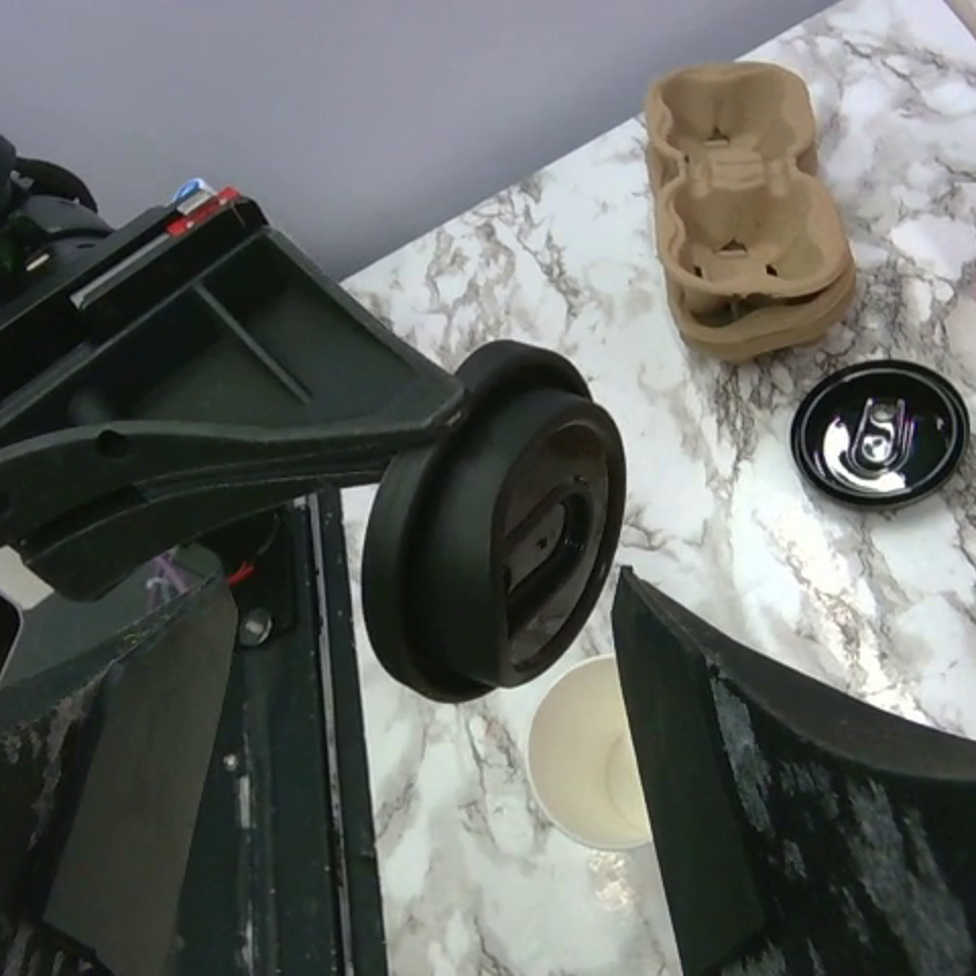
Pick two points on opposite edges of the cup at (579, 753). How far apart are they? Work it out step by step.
Physical size ≈ 8.5 cm
Edges: (563, 675), (599, 848)
Size in the image = sqrt((599 - 563)^2 + (848 - 675)^2) = 177 px
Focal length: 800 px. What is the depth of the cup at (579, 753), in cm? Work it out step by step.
Depth = focal length * physical size / size in the image = 800 * 8.5 / 177 = 38.4 cm
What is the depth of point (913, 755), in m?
0.067
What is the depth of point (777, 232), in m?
0.495
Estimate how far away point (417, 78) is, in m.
0.673
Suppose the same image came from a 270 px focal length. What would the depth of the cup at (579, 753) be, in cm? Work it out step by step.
Depth = focal length * physical size / size in the image = 270 * 8.5 / 177 = 13.0 cm
